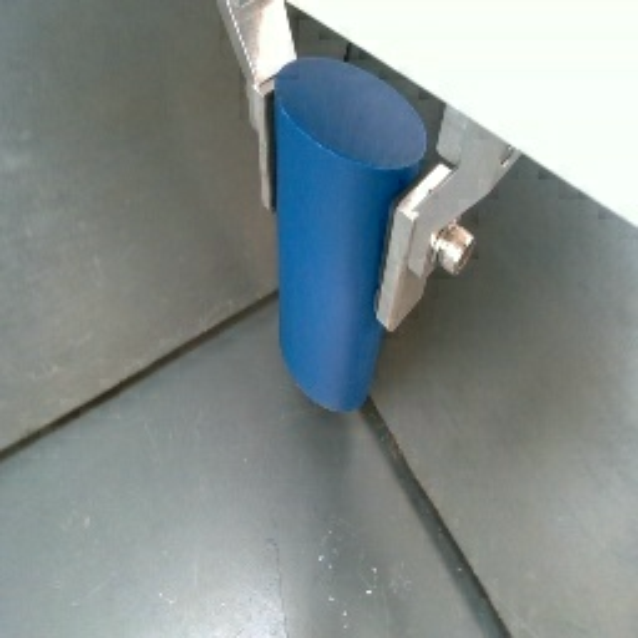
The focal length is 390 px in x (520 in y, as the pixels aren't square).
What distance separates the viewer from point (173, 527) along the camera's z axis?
18.6 cm

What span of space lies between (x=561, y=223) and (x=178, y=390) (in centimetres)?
19.8

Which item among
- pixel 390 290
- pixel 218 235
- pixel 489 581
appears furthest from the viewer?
pixel 218 235

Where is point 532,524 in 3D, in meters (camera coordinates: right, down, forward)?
(0.091, 0.063, 0.160)

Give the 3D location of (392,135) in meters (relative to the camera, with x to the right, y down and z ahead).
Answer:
(0.026, -0.044, 0.123)

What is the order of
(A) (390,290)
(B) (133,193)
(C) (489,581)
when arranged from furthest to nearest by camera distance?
(B) (133,193) > (C) (489,581) > (A) (390,290)

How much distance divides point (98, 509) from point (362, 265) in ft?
0.52

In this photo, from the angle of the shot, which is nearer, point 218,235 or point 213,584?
point 213,584

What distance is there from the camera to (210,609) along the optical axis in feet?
0.56

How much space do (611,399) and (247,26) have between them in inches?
6.59

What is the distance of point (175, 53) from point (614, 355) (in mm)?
227

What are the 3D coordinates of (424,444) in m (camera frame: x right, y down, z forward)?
(0.055, 0.045, 0.188)

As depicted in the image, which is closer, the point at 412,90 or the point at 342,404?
the point at 342,404

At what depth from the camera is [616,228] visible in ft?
0.50

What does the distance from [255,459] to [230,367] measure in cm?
4.5

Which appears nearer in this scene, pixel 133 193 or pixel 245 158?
pixel 133 193

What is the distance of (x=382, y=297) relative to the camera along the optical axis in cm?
13.4

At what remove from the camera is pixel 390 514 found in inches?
7.55

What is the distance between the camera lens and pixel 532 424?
163mm

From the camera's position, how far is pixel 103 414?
0.21 meters

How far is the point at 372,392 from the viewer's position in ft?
0.68

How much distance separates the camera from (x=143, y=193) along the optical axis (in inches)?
8.04

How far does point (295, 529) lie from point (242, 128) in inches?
6.46
